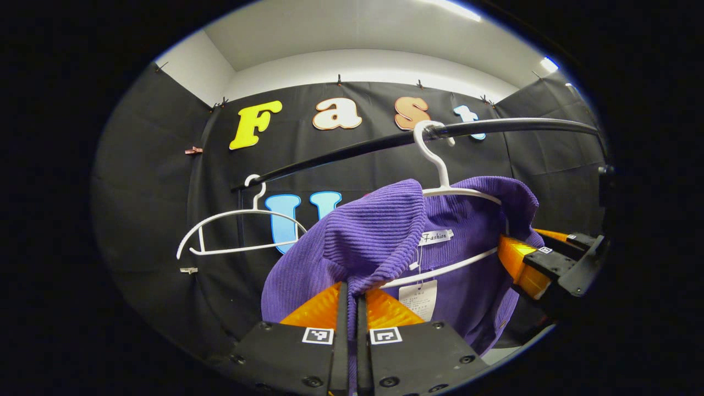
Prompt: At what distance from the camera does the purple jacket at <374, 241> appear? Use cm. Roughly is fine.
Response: The camera is 12 cm from the purple jacket at <374, 241>.

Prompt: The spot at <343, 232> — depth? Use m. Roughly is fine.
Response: Its depth is about 0.13 m.

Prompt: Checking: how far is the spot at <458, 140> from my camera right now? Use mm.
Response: Roughly 766 mm.

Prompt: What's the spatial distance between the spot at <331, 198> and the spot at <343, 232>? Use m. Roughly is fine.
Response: Looks like 0.59 m.

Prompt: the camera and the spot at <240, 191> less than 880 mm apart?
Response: yes

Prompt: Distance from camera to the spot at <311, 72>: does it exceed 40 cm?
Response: yes

